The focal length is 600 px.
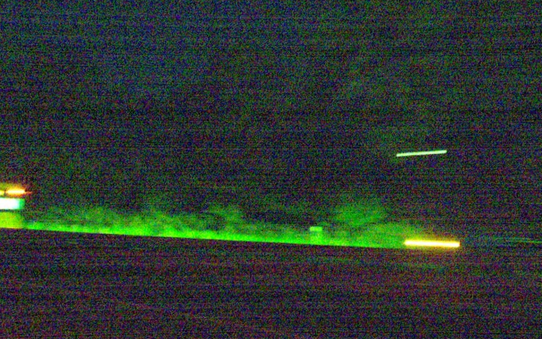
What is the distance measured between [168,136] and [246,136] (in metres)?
9.03

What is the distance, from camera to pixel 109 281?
37.8 feet

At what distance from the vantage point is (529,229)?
45.2 feet

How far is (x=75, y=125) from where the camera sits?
236ft

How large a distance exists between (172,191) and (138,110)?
30.2 m

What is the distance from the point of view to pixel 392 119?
37.6m

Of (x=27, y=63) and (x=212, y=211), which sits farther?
(x=27, y=63)

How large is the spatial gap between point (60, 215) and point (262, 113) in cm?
2248

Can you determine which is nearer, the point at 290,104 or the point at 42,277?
the point at 42,277

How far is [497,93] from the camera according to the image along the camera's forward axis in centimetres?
3982

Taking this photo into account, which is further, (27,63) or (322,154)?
(27,63)

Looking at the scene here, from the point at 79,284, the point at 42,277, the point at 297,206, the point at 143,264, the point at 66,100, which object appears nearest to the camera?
the point at 143,264

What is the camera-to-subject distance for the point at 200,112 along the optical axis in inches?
2388

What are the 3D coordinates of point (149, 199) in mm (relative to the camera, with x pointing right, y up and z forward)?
(-10156, -2498, 52476)

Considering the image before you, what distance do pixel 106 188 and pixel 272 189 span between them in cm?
1748

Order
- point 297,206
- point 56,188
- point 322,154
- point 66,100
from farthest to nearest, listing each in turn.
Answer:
point 66,100 > point 56,188 > point 322,154 > point 297,206

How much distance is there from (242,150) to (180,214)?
12.5 m

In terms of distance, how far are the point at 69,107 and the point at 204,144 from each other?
19.0 meters

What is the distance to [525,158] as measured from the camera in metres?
13.9

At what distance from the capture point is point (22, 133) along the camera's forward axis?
67924mm

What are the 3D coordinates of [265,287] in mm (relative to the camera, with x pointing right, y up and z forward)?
(-74, -1898, 10023)

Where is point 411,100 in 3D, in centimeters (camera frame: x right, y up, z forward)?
(893, 422, 3780)

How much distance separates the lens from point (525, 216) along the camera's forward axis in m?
13.8
